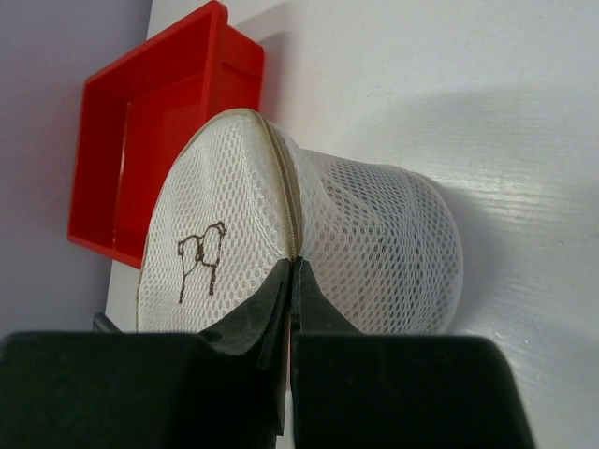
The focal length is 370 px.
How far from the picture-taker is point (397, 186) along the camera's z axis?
0.223 metres

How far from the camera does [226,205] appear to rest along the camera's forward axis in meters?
0.180

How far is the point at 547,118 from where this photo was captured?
0.227 meters

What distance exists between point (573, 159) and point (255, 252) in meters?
0.195

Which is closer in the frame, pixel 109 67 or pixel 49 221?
pixel 109 67

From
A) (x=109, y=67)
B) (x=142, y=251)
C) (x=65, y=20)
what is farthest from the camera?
(x=65, y=20)

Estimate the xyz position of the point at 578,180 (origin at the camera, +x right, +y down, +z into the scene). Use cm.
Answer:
(15.9, -2.5, 21.3)

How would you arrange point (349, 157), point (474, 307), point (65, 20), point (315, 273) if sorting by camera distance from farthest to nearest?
1. point (65, 20)
2. point (349, 157)
3. point (474, 307)
4. point (315, 273)

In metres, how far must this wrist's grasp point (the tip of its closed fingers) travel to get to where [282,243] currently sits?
0.011

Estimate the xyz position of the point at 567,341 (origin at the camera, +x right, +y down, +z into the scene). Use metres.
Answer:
(0.151, 0.069, 0.211)

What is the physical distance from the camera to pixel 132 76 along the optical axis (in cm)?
57.1

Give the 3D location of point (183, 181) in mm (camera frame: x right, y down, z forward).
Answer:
(-72, -24, 214)

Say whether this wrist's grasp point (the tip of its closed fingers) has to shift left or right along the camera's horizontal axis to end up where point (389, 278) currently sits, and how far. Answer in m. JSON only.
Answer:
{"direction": "right", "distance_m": 0.048}

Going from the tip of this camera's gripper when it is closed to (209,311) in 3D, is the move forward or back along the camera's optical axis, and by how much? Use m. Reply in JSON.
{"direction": "forward", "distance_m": 0.035}

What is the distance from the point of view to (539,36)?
0.765ft

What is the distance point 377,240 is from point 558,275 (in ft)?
0.392

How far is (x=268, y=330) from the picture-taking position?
0.080 metres

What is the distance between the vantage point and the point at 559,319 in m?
0.214

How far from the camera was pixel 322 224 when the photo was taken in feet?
0.534

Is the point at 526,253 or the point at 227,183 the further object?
the point at 526,253

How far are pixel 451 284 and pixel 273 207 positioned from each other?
0.140 metres

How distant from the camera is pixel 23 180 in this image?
0.619m

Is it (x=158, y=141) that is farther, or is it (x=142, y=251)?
(x=158, y=141)

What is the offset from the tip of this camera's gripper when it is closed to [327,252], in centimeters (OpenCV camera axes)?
(1.4, -0.5, 1.4)

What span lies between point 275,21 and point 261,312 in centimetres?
41.3

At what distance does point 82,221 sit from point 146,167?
0.546 feet

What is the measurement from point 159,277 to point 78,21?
650mm
